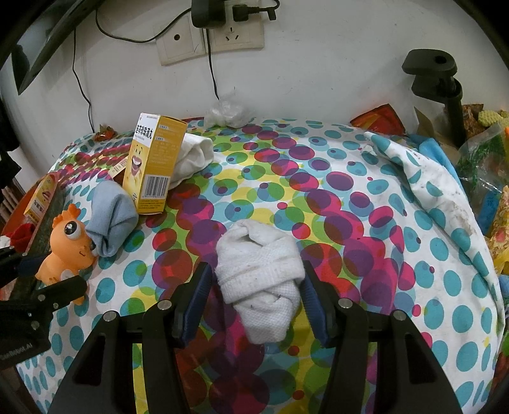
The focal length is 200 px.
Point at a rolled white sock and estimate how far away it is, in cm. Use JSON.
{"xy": [261, 280], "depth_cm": 9.1}
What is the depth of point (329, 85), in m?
0.22
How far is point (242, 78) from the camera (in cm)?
23.9
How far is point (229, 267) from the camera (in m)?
0.10
